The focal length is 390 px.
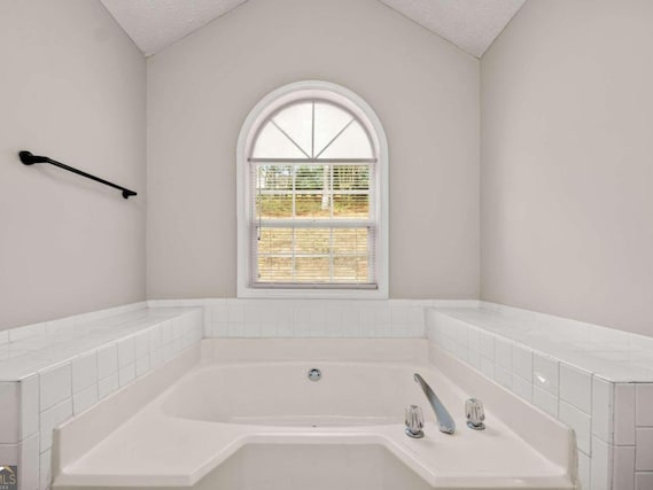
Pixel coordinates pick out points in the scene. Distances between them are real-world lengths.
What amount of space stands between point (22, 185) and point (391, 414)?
76.6 inches

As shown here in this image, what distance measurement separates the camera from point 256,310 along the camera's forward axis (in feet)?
7.53

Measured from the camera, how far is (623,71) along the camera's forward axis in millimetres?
1292

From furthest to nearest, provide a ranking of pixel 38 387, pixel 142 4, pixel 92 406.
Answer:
pixel 142 4
pixel 92 406
pixel 38 387

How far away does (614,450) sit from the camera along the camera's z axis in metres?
0.92

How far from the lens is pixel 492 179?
2217 mm

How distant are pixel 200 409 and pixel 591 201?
1.89 metres

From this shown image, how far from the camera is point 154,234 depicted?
232cm

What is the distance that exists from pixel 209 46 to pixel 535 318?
91.2 inches

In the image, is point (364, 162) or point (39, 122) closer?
point (39, 122)

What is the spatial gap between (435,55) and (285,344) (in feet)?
6.36

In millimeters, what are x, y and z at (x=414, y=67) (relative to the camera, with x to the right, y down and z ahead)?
(528, -1069, 2367)

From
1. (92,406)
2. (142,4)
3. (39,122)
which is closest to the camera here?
(92,406)

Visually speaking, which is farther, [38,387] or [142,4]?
[142,4]

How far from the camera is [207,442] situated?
1185 millimetres

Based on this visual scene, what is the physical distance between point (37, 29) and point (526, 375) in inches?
83.0

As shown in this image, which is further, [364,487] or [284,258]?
[284,258]

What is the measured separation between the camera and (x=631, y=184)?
127 centimetres

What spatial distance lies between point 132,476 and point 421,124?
2.18m

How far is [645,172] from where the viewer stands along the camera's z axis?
1217 mm

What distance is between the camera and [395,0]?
2290 mm

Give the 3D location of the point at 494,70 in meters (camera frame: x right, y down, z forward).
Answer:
(0.93, -0.97, 2.21)

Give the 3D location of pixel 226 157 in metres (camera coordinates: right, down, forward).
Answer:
(-0.61, -0.53, 2.33)
